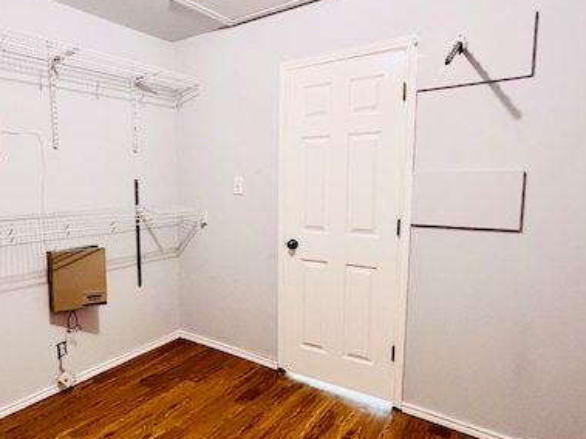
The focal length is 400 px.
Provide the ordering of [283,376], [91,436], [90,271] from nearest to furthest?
[91,436], [90,271], [283,376]

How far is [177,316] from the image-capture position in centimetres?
330

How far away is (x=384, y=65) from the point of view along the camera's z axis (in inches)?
94.0

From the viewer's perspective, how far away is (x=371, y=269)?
8.28ft

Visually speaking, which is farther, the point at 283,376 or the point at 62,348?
the point at 283,376

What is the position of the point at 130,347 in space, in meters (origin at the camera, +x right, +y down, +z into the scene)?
(-1.25, 0.97, 2.86)

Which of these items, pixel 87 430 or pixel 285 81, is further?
pixel 285 81

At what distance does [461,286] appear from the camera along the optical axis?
2291 mm

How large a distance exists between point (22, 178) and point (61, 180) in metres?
0.25

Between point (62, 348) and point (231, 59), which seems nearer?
point (62, 348)

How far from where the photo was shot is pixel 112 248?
105 inches

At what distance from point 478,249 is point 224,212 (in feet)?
5.41

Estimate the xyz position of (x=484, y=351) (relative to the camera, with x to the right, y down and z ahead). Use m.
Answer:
(0.95, 0.68, 2.26)

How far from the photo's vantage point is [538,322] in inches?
84.4

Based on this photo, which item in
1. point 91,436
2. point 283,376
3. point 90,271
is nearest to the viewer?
point 91,436

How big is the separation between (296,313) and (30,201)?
1843 millimetres

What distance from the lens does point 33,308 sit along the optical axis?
2.17 metres

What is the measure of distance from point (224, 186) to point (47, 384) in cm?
179

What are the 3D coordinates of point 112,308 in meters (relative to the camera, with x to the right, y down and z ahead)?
(-1.31, 0.64, 2.68)

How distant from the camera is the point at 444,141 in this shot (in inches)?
89.6

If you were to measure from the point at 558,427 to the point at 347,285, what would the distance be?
117 cm

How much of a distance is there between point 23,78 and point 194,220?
1.55 meters

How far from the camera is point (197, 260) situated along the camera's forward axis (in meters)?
3.17
